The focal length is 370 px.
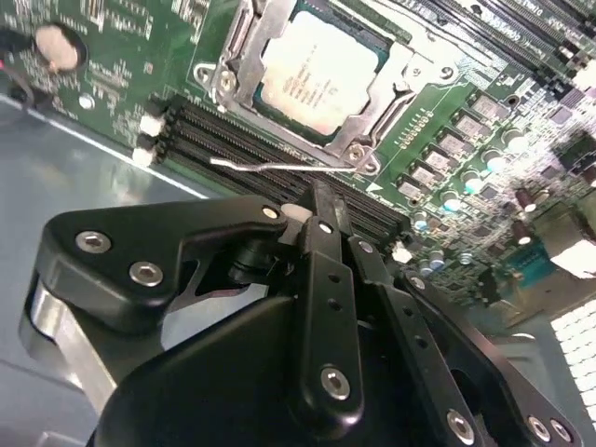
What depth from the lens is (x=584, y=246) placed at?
0.551 ft

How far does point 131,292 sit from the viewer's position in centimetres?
6.5

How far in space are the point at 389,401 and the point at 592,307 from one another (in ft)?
0.53

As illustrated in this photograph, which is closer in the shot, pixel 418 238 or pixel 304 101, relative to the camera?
pixel 304 101

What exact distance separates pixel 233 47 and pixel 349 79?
5.3 centimetres

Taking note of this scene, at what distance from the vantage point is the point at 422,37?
14.9 centimetres

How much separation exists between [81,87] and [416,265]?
0.22 m

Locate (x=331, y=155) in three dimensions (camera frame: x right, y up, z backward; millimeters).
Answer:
(18, 34, -190)

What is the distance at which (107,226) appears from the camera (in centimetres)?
7.6

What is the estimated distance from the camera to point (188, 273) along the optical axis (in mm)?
93

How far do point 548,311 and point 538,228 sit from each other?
4.4cm

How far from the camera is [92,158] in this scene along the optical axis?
19.7 cm

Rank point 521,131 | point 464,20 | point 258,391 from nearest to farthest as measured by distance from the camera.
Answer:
1. point 258,391
2. point 464,20
3. point 521,131

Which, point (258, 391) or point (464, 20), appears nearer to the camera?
point (258, 391)

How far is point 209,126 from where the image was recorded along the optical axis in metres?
0.19

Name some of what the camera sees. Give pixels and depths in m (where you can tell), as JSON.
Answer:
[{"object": "thin wire lever", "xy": [271, 165]}, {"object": "cpu", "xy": [320, 70], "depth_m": 0.158}]

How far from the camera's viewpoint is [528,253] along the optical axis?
208mm

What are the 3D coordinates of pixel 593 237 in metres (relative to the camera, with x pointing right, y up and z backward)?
(0.138, -0.008, -0.169)
